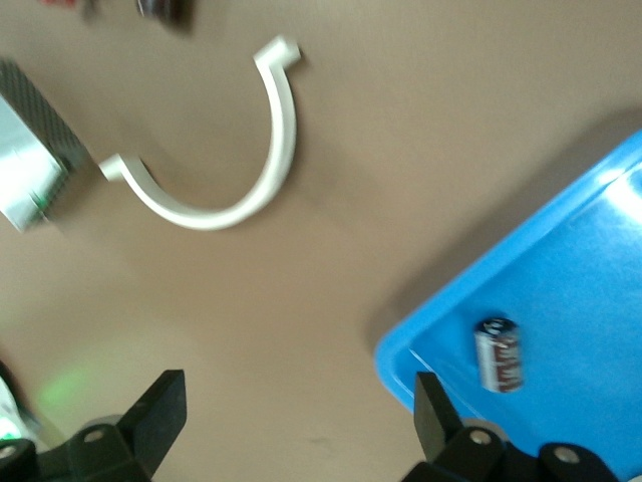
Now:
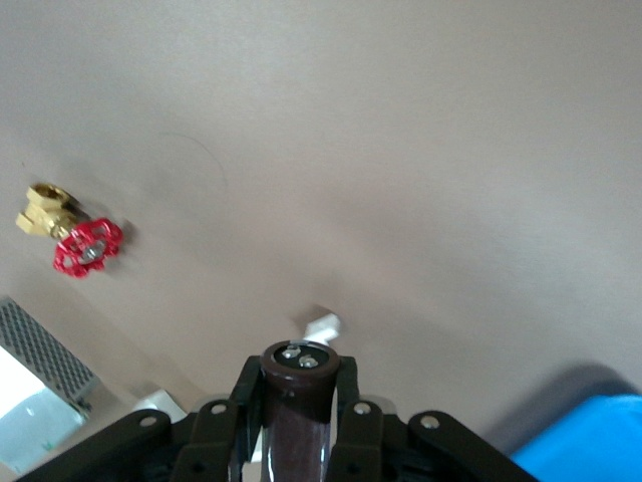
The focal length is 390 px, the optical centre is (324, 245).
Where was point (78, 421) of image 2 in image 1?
[55, 168]
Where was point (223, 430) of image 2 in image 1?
on the gripper
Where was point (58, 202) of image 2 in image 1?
out of view
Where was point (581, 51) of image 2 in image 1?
out of view
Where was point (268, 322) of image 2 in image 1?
[231, 68]
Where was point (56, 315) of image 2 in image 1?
[48, 76]
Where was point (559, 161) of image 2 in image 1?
out of view
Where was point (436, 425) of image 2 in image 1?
on the gripper
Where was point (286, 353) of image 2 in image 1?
moved
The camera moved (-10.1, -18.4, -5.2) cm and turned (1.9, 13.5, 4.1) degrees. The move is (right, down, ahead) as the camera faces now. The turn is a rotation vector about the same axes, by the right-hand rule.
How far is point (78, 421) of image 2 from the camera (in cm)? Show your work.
Same point in image 1: (55, 168)
Lens distortion: small
With the camera's turn undone = (55, 168) rotated by (-1.9, -13.5, -4.1) degrees = (-114, 193)
Disparity in y = 193 − 421 = -228 px
Pixels from centre = 193 − 245 = -52 px
Depth = (focal length × move down − pixels from centre × move ahead) / disparity = (390 × (-18.4) − (-52) × (-5.2)) / (-228) = (-7176 − 270.4) / (-228) = -7446.4 / (-228) = 32.7 cm
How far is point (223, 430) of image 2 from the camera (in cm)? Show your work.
Same point in image 1: it moves with the camera, so can't triangulate
Depth by eye ≈ 10.6 cm
